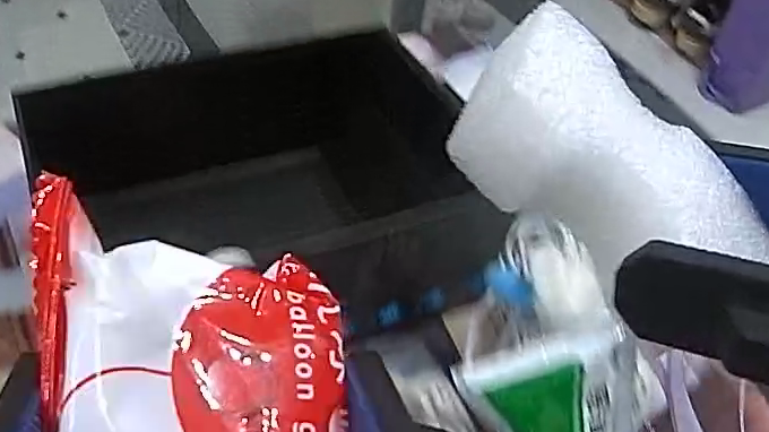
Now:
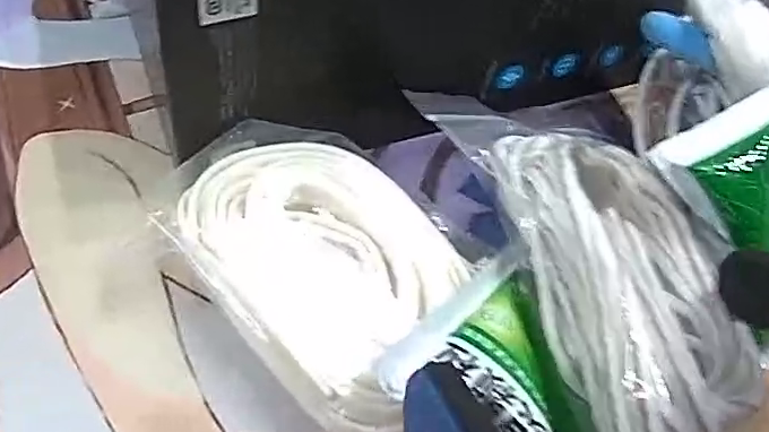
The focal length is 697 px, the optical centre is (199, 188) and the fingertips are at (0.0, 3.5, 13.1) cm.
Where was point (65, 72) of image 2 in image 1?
[0, 318]
